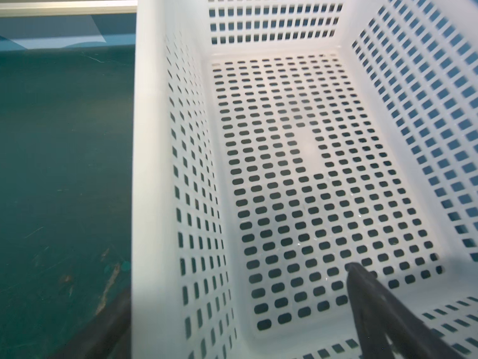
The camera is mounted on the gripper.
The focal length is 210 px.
1. How far must the arm move sideways so the gripper is aligned with the white perforated plastic basket at column 341, row 119 in mm? Format: JSON Count right as positive.
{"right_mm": 115}
2. remaining end effector advance to the white perforated plastic basket at column 341, row 119 in mm? Format: JSON
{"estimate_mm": 182}
